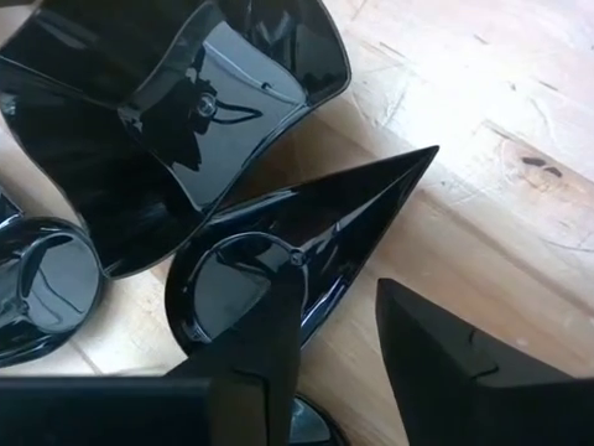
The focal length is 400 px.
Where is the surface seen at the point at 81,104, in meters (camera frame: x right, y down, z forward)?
(-0.074, -0.040, 0.137)

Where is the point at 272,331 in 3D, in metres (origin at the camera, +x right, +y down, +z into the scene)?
(-0.004, 0.020, 0.074)

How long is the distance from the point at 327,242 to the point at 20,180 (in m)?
0.14

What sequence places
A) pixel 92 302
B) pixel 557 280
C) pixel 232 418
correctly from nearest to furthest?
pixel 232 418
pixel 557 280
pixel 92 302

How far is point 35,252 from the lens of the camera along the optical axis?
0.15 metres

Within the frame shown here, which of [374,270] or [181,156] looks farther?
[181,156]

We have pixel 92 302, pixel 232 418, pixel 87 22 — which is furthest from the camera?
pixel 92 302

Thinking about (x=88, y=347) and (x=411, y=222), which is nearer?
(x=411, y=222)

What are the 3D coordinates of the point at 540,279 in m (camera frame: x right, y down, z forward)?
(0.064, 0.015, 0.105)

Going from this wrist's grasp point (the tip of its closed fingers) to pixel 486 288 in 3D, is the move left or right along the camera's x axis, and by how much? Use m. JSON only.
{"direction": "right", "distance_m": 0.040}

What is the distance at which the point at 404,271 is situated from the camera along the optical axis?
0.12 metres

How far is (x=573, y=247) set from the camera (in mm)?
103

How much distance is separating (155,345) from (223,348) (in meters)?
0.09

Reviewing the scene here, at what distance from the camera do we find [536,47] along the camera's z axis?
106 mm

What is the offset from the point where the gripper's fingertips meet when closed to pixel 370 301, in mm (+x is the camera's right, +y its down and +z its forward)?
(10, 5, 10)

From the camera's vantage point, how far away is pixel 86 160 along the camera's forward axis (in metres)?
0.13

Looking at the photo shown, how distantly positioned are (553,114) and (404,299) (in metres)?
0.07

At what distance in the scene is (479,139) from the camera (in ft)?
0.36

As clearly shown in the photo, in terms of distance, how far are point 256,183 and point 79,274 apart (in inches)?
3.07

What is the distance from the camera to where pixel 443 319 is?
0.260ft

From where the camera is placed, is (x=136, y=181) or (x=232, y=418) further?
(x=136, y=181)

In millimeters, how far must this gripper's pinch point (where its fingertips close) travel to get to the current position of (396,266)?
20

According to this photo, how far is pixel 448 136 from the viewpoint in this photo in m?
0.11

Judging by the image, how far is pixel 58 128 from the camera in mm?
130

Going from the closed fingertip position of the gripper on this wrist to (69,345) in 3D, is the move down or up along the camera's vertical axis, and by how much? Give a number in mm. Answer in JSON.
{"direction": "down", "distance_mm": 28}

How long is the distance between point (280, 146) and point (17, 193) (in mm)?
115
